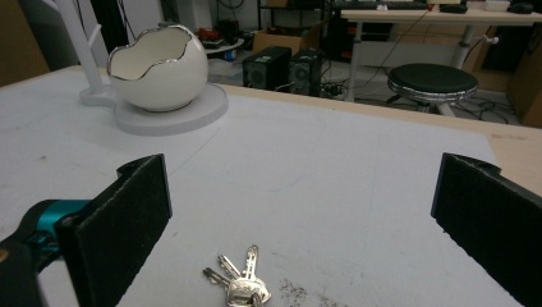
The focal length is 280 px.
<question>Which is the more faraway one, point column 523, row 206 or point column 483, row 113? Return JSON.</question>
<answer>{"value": "point column 483, row 113"}</answer>
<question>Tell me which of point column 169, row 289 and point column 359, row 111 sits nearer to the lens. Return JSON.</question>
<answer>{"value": "point column 169, row 289"}</answer>
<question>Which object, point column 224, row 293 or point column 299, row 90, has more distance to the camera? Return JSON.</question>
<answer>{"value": "point column 299, row 90"}</answer>
